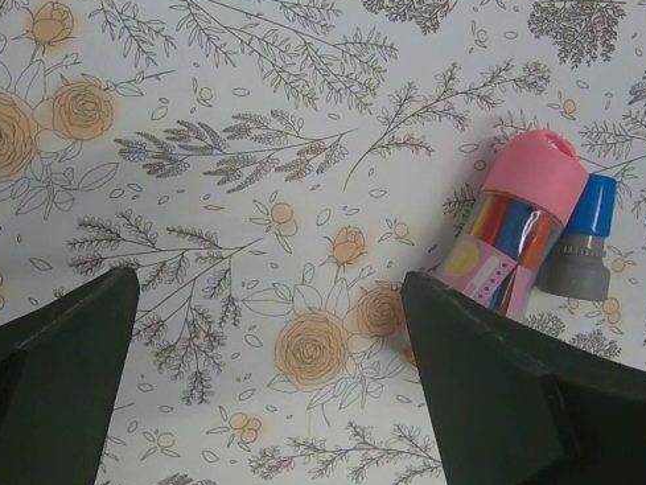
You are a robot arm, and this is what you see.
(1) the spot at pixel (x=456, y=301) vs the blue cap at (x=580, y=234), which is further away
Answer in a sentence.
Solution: The blue cap at (x=580, y=234) is more distant.
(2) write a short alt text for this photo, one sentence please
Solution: a gripper's dark fingers reach over a patterned surface where a clear container of colourful sticks lies next to a smaller two-tone object.
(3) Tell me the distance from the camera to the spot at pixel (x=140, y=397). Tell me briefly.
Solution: Around 24.7 centimetres.
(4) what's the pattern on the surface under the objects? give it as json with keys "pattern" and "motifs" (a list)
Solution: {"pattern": "floral", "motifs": ["roses", "leafy sprigs", "small scattered leaves"]}
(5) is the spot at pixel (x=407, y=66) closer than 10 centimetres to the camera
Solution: No
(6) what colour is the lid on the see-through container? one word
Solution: pink
